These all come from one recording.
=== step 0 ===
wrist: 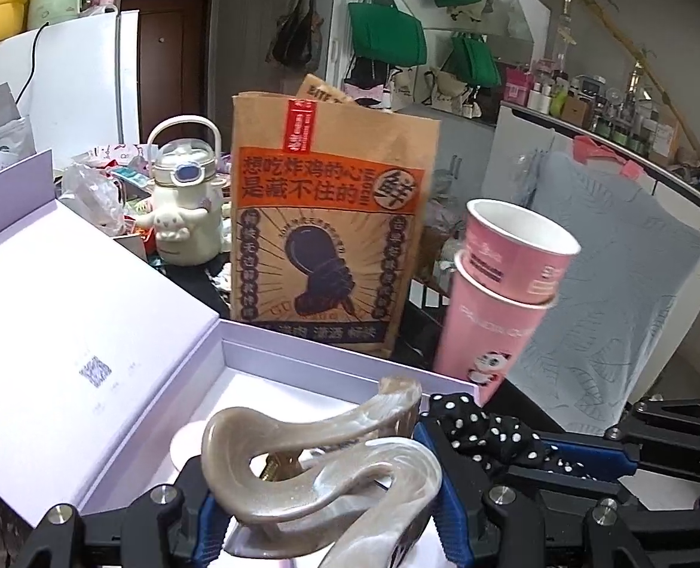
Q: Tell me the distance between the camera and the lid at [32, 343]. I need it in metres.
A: 0.182 metres
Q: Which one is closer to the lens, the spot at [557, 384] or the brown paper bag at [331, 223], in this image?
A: the brown paper bag at [331, 223]
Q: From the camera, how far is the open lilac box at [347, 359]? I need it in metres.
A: 0.287 metres
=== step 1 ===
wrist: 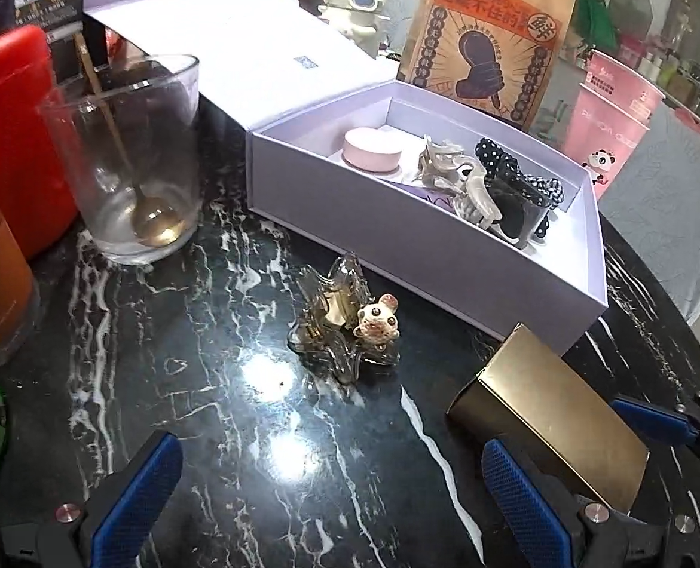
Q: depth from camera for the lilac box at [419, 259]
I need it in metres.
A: 0.201 metres
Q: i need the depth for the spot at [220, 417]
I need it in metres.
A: 0.145 metres
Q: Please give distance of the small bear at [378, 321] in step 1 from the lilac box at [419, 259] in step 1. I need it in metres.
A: 0.061 metres
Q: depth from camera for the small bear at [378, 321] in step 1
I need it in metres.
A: 0.155 metres
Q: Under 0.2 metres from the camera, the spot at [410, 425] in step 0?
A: yes
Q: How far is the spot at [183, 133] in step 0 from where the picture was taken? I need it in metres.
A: 3.259 metres
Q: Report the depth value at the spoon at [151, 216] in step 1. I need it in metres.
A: 0.176 metres
